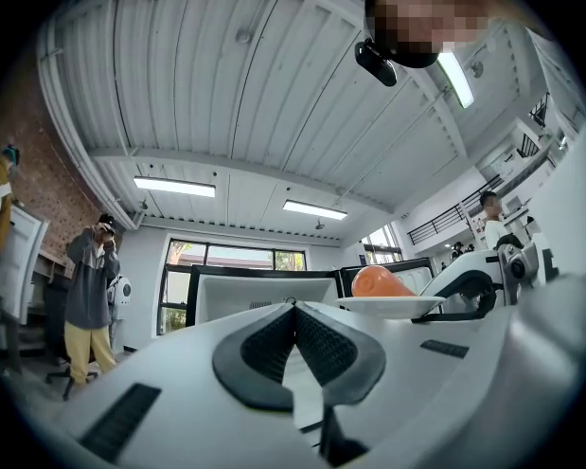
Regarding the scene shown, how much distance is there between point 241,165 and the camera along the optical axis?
5.554 ft

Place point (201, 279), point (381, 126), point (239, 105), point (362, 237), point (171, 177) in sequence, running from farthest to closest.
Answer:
1. point (362, 237)
2. point (171, 177)
3. point (381, 126)
4. point (239, 105)
5. point (201, 279)

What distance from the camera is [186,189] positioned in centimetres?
156.9

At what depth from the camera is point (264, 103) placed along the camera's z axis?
1155 millimetres

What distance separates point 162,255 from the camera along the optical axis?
251.8 cm

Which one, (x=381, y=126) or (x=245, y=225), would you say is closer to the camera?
(x=381, y=126)

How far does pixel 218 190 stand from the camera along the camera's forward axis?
7.168 feet

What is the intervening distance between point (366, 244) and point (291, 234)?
3.53m

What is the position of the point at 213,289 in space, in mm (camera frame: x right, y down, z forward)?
(-206, 143, 330)

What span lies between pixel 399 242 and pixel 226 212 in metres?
8.24

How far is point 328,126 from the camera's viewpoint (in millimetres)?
1436

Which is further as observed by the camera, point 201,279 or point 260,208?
point 260,208

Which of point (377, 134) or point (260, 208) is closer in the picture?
point (377, 134)

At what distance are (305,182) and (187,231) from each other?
2.91m

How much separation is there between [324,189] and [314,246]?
227.2 centimetres

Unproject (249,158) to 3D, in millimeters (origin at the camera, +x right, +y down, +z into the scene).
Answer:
(-579, -1013, 1734)

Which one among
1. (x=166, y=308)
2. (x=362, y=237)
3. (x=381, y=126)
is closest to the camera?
(x=381, y=126)

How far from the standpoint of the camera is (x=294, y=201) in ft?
6.87

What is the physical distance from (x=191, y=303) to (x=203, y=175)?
220.5cm

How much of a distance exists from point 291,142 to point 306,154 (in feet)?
0.91

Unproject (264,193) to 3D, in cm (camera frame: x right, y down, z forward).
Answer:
(-49.0, -70.5, 239.1)

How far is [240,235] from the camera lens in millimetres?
3296

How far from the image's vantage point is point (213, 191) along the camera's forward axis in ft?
5.59
